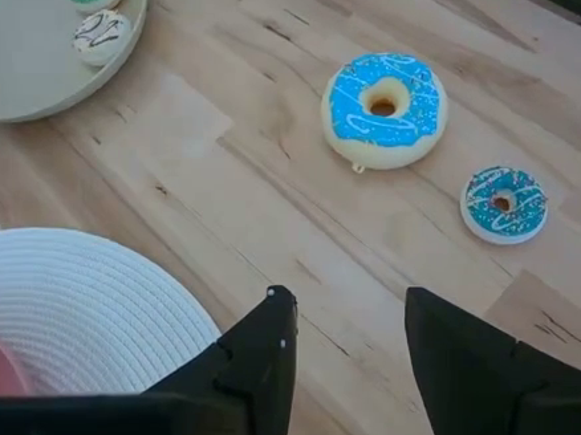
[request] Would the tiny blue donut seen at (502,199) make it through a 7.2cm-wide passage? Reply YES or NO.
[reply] YES
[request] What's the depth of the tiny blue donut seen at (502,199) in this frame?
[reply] 25.8cm
